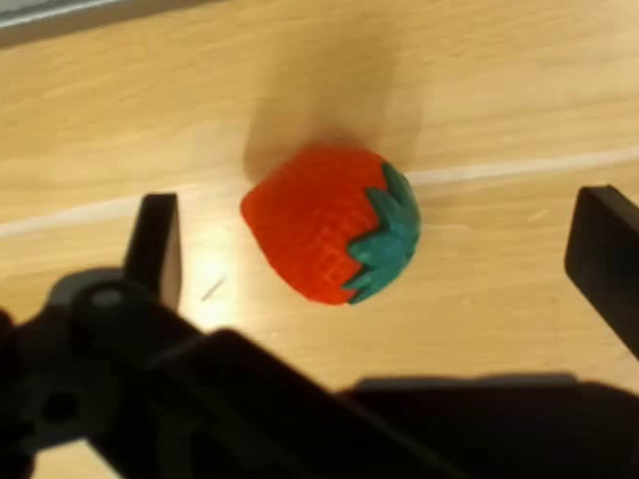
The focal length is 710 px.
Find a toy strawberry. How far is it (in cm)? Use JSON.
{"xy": [331, 211], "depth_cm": 16.8}
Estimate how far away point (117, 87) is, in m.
0.19
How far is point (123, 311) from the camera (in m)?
0.11
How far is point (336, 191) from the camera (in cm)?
17.0
